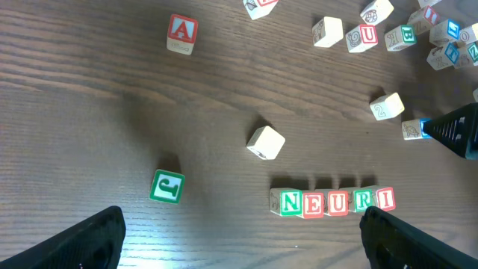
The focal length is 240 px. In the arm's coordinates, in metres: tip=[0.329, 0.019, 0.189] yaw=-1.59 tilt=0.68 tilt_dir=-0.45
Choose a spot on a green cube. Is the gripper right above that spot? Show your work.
Green cube: at (168, 182)
Going straight down, the gripper lands at: (183, 187)
Error right in the image ≈ -0.019 m
Error up in the image ≈ 0.007 m
Image right, in the arm's axes = (cos(yaw), sin(yaw)) = (cos(-1.59), sin(-1.59)) = (-0.019, -1.000)
Image up, in the arm's axes = (-sin(yaw), cos(yaw)) = (1.000, -0.019)
Move = error right · image right + error up · image up = -0.019 · (-0.019, -1.000) + 0.007 · (1.000, -0.019) = (0.007, 0.019) m
Goal = tip + move = (0.329, 0.019) + (0.007, 0.019) = (0.336, 0.038) m
Length of the move = √(0.007² + 0.019²) = 0.02025 m
Lined up (within 0.02 m)? 0.02025 ≥ 0.02, so no
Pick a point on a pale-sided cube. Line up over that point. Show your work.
Pale-sided cube: at (327, 30)
Going straight down, the gripper lands at: (183, 187)
Error right in the image ≈ 0.180 m
Error up in the image ≈ 0.213 m
Image right, in the arm's axes = (cos(yaw), sin(yaw)) = (cos(-1.59), sin(-1.59)) = (-0.019, -1.000)
Image up, in the arm's axes = (-sin(yaw), cos(yaw)) = (1.000, -0.019)
Move = error right · image right + error up · image up = 0.180 · (-0.019, -1.000) + 0.213 · (1.000, -0.019) = (0.210, -0.184) m
Goal = tip + move = (0.329, 0.019) + (0.210, -0.184) = (0.539, -0.165) m
Length of the move = √(0.210² + (-0.184)²) = 0.279 m
Lined up before moving (within 0.02 m)? 0.279 ≥ 0.02, so no
